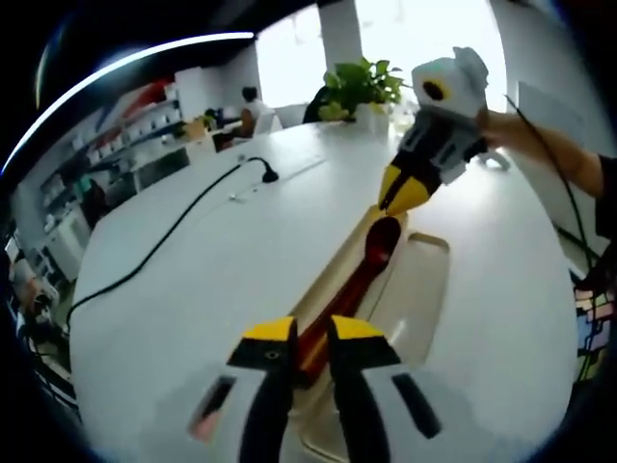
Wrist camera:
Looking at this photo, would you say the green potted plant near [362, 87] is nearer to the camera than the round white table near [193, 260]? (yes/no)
no
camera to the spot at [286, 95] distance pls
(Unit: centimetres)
298.0 cm
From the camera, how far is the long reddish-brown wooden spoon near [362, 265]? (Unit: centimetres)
18.6 cm
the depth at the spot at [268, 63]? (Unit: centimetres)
277.7 cm
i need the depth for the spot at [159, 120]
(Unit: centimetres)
281.0 cm
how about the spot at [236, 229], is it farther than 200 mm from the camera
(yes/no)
yes
